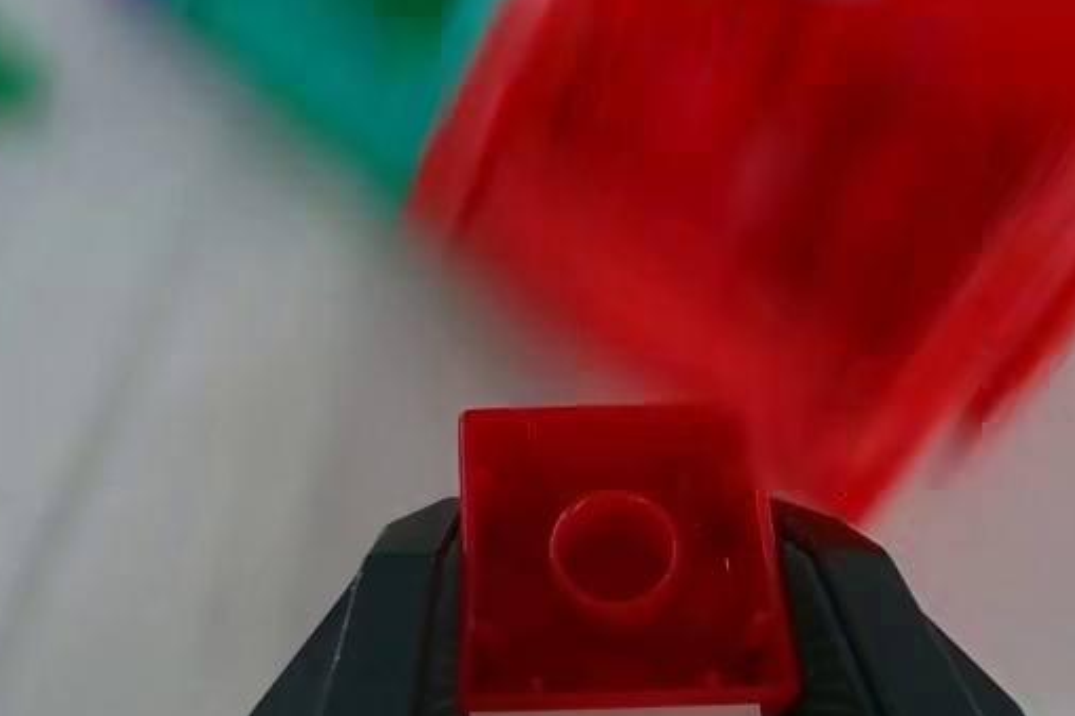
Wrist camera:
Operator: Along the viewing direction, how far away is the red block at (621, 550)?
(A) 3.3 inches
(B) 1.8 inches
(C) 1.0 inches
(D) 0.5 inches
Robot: A
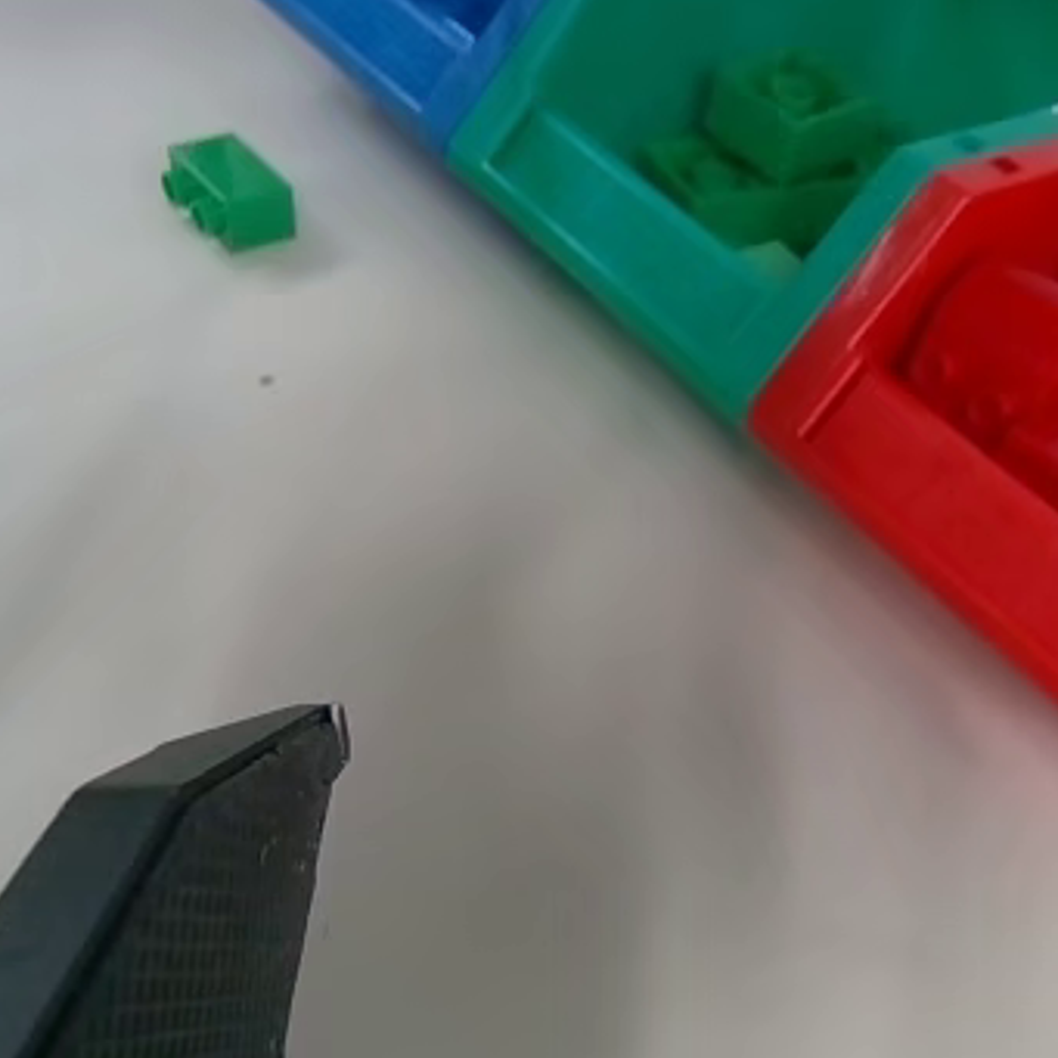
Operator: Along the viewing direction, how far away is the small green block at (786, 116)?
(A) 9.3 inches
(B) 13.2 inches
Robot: B
